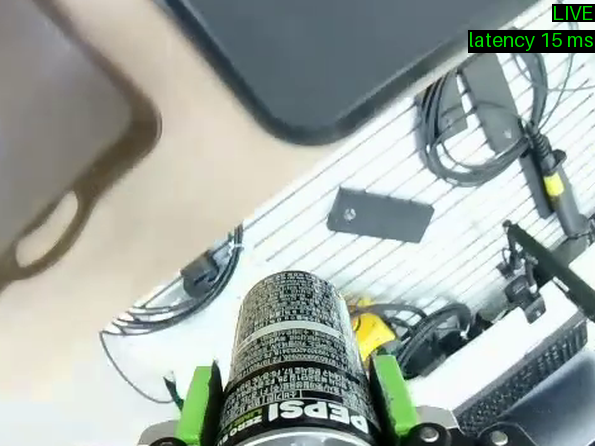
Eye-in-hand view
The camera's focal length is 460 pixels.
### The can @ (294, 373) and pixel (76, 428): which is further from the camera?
Pixel (76, 428)

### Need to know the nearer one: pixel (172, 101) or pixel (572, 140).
Pixel (172, 101)

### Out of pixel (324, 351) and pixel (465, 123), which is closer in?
Pixel (324, 351)

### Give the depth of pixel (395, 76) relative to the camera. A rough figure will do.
Roughly 376 mm

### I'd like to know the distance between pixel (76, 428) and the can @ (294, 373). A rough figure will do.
Roughly 693 mm

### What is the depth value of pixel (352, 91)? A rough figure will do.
Roughly 373 mm

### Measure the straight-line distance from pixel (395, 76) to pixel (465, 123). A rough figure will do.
Roughly 242 mm

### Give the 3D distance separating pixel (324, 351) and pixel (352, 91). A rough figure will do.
Roughly 289 mm

